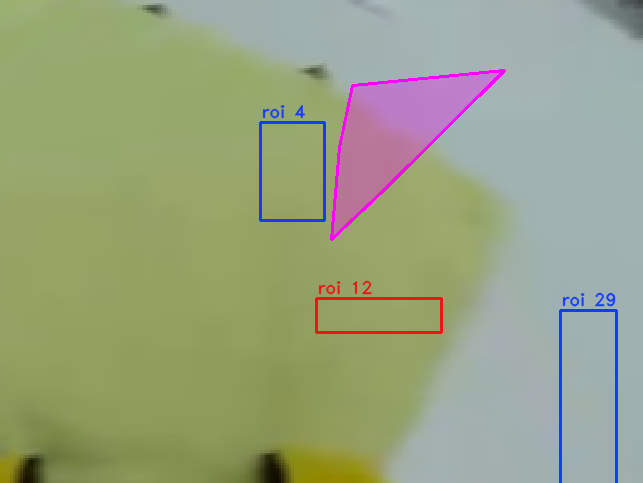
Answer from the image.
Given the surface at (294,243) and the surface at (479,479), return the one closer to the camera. The surface at (479,479)
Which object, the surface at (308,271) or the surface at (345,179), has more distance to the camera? The surface at (345,179)
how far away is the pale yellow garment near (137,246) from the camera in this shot 6.1 in
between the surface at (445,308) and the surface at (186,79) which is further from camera The surface at (186,79)
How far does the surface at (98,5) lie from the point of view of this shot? 10.8 in
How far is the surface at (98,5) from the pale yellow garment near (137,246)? 8.5 in
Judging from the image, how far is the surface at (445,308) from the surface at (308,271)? 2.1 in
